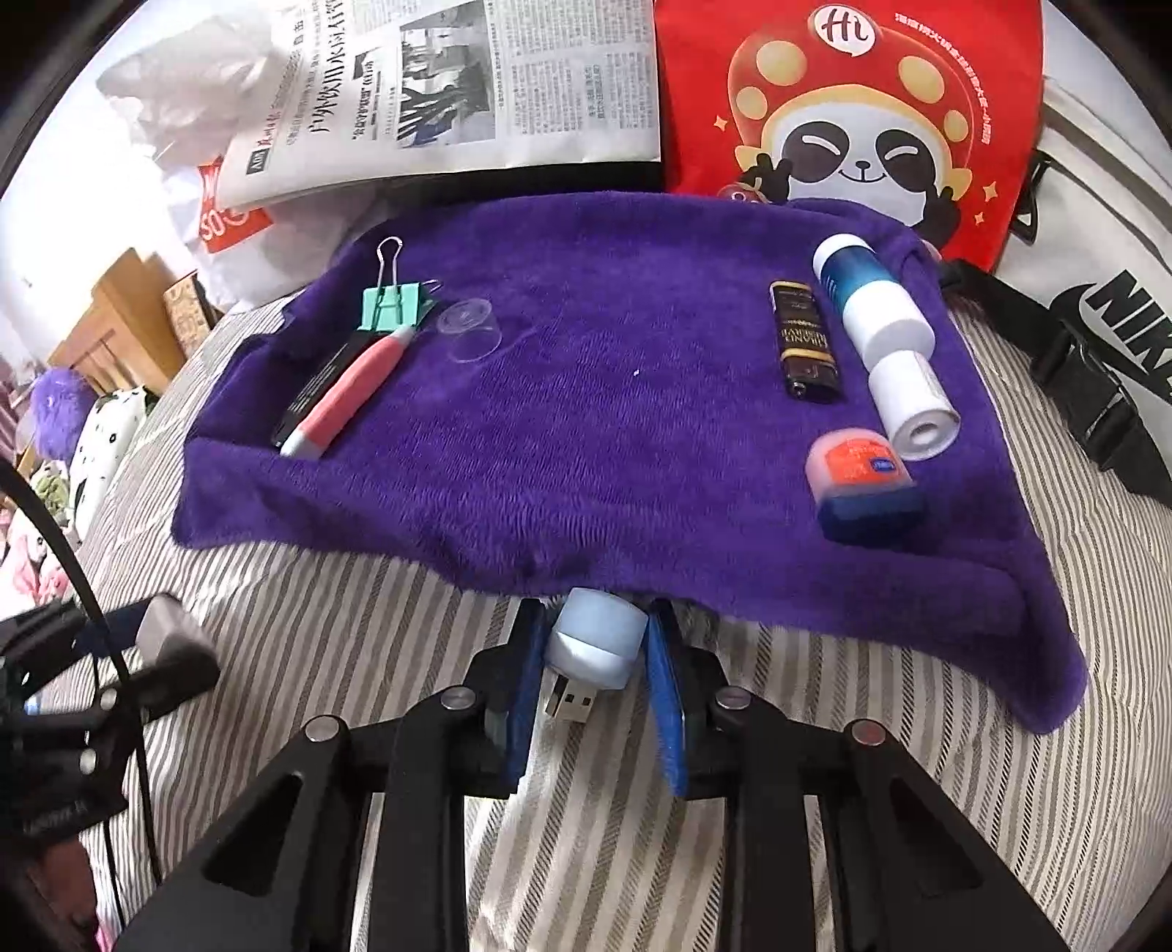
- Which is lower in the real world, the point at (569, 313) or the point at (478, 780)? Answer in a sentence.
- Of the point at (569, 313) and the point at (478, 780), the point at (569, 313) is lower.
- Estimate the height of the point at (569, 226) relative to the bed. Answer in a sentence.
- Measured up from the bed, the point at (569, 226) is at 2.0 cm.
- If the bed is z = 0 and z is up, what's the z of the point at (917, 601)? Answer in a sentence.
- Relative to the bed, the height of the point at (917, 601) is 3.3 cm.
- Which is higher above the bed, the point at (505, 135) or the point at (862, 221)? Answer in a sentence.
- The one that's higher is the point at (505, 135).
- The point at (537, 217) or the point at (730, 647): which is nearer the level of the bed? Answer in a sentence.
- Of the point at (537, 217) and the point at (730, 647), the point at (730, 647) is lower.
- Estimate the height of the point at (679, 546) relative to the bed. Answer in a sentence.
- The point at (679, 546) is 3.6 cm above the bed.
